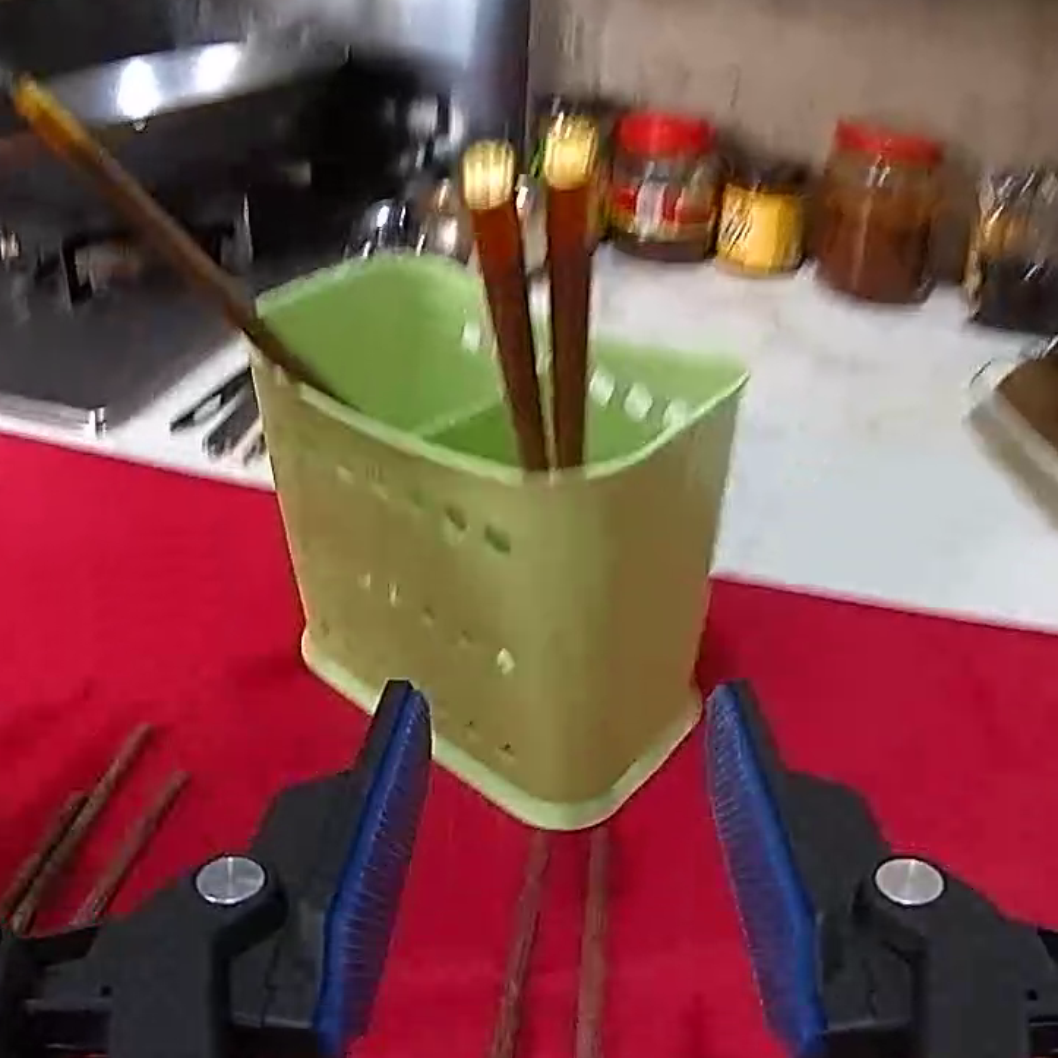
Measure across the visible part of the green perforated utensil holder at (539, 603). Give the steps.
Physical size ≈ 13.4 cm
Edges: (282, 512), (708, 574)
Size in pixels = sqrt((708 - 282)^2 + (574 - 512)^2) = 430 px
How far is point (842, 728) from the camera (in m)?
0.31
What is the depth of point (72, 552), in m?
0.38
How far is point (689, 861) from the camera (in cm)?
26.2
